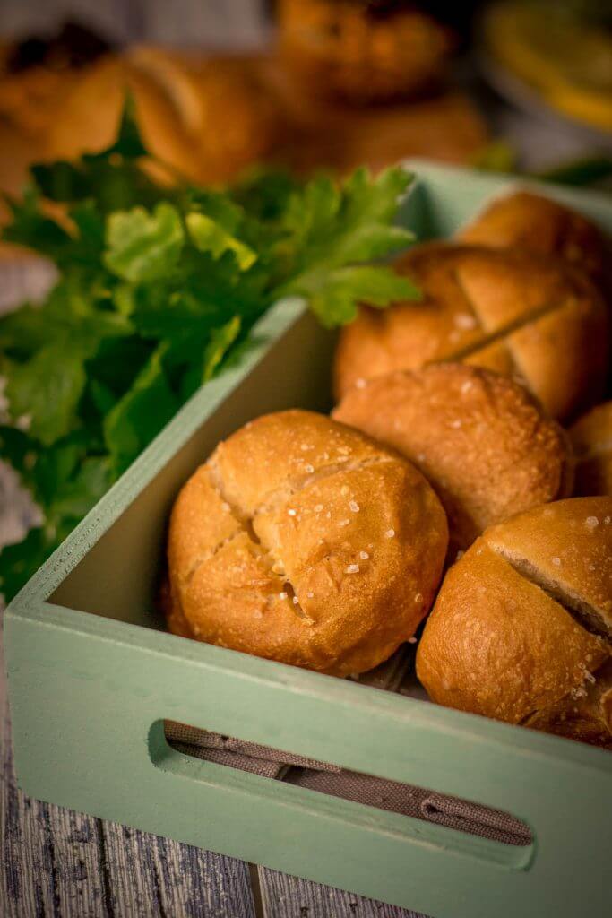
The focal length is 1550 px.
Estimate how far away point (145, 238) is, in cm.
46.9
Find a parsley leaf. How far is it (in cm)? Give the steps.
Location: (144, 242)
Edges: (108, 268), (180, 218)
Apparent span = √((180 − 108)² + (268 − 218)²) = 88 px
Actual span ≈ 2.7 cm
Distance = focal length × actual span / apparent span = 1550 × 2.7 / 88 = 47.6 cm
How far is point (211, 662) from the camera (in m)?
0.36
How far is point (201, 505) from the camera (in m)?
0.41
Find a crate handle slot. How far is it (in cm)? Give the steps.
Location: (341, 792)
Edges: (149, 737), (534, 847)
Apparent span = √((534 − 149)² + (847 − 737)²) = 400 px
Actual span ≈ 10.2 cm
Distance = focal length × actual span / apparent span = 1550 × 10.2 / 400 = 39.5 cm
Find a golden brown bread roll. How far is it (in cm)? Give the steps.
Location: (304, 546)
Edges: (168, 541), (444, 551)
Apparent span = √((444 − 168)² + (551 − 541)²) = 276 px
Actual span ≈ 7.1 cm
Distance = focal length × actual span / apparent span = 1550 × 7.1 / 276 = 39.9 cm
